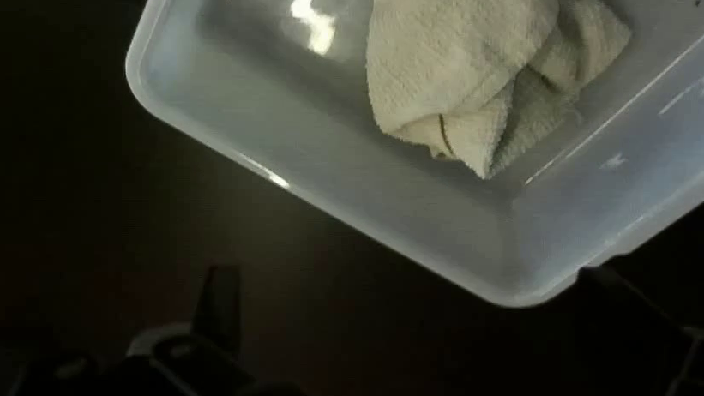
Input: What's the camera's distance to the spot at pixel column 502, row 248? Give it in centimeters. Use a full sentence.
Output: The estimated depth of the spot at pixel column 502, row 248 from the camera is 50 cm.
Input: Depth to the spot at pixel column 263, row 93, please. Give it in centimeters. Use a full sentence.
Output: From the viewpoint of this photo, the spot at pixel column 263, row 93 is 47 cm away.
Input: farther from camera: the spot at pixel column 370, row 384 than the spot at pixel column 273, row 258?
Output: Yes
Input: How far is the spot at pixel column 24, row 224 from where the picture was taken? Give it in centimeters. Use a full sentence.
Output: From the lens, the spot at pixel column 24, row 224 is about 66 cm away.
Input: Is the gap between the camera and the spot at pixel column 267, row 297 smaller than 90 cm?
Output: Yes
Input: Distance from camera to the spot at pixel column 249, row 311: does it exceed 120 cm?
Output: No
